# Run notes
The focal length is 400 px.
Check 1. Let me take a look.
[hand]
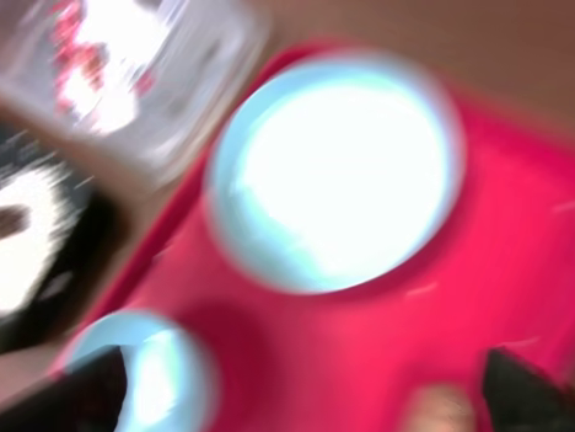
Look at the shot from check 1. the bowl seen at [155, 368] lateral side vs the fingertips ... left
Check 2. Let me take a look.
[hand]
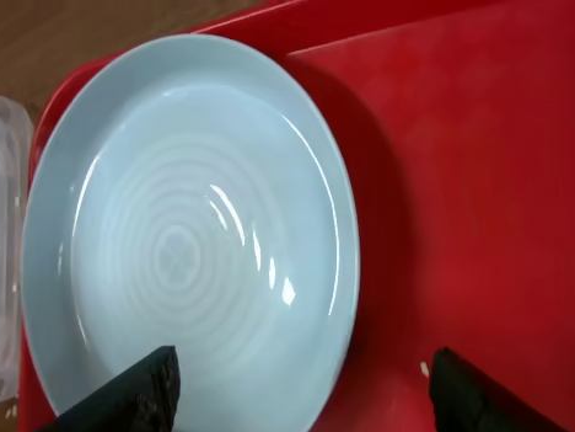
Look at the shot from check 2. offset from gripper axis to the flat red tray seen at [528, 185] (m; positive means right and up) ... [0.069, 0.030]
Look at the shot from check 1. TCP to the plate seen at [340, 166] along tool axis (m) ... 0.233
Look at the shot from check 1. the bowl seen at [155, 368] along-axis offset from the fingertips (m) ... 0.167
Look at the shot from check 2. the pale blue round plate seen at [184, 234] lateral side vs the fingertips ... left
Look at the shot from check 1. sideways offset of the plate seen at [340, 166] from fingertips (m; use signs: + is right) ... 0.027
